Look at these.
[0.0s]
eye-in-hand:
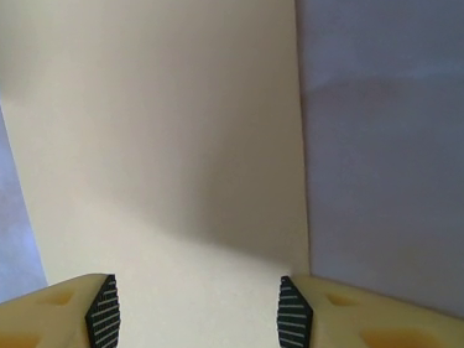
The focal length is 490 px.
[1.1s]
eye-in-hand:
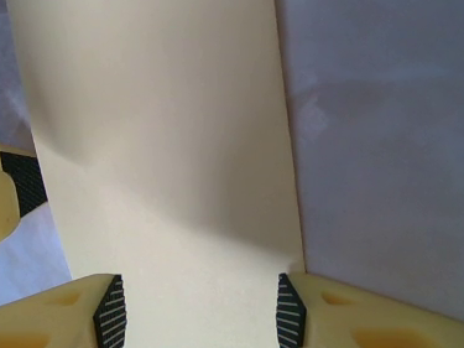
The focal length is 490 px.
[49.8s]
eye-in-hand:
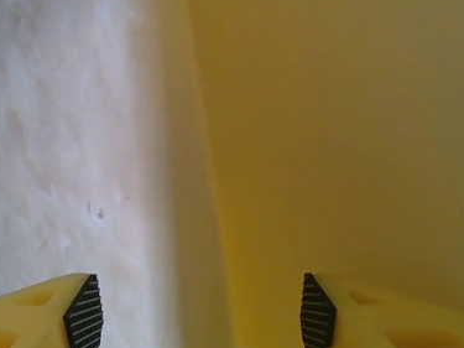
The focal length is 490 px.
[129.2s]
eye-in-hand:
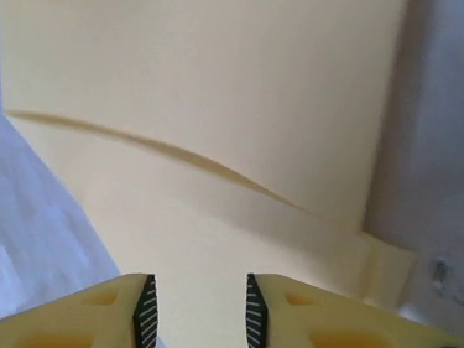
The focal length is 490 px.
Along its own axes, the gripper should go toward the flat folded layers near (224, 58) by 6 mm to the right and 32 mm up.
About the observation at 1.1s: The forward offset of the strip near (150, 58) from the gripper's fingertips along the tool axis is 31 mm.
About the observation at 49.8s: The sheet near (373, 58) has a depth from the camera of 93 mm.
